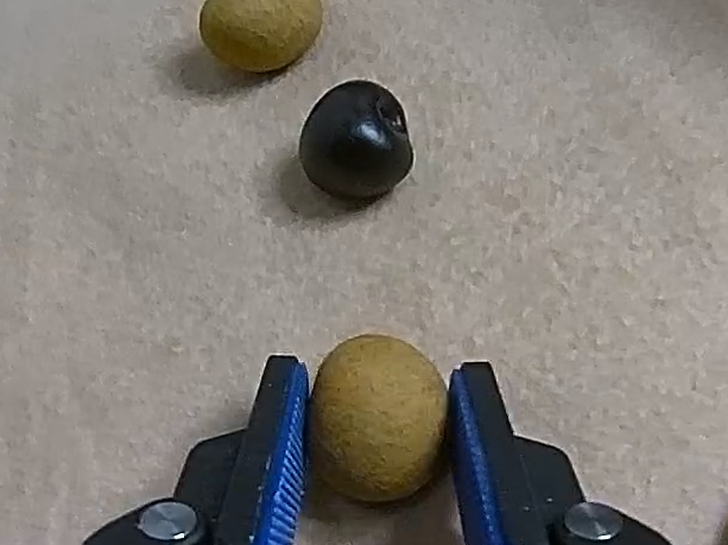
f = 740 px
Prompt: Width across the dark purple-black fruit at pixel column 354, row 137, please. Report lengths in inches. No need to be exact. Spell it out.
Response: one inch

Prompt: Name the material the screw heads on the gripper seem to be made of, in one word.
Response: Metal

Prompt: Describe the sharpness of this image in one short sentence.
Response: The image is slightly soft and grainy, but the main objects are clear.

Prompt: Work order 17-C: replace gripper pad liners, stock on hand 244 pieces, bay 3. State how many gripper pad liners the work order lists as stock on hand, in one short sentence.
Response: The work order lists 244 pieces on hand.

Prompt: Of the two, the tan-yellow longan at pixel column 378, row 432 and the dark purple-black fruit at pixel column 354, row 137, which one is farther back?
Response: the dark purple-black fruit

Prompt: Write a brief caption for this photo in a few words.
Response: Gripper closing around a round tan fruit

